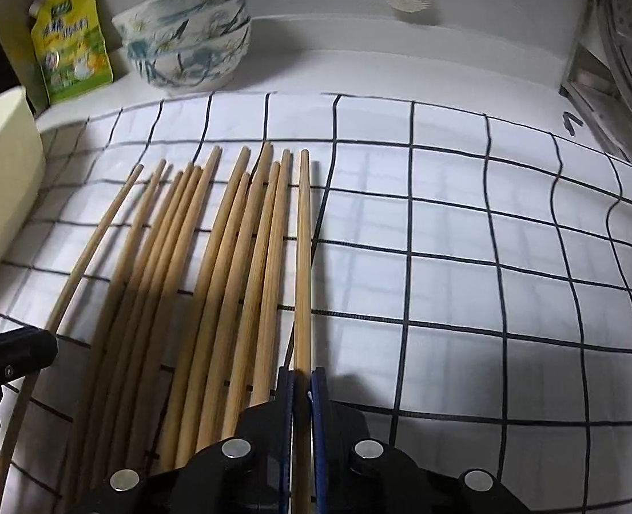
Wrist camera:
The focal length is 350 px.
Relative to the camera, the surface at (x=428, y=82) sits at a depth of 11 inches.
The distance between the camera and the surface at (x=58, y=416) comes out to 5 inches.
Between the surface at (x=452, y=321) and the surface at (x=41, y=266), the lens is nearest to the surface at (x=452, y=321).
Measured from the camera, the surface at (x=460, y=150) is 8 inches away.
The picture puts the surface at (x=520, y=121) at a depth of 10 inches.
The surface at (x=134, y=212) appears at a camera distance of 8 inches.
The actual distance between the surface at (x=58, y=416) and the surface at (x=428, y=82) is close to 15 inches.
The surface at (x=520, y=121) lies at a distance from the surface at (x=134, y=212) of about 12 inches.
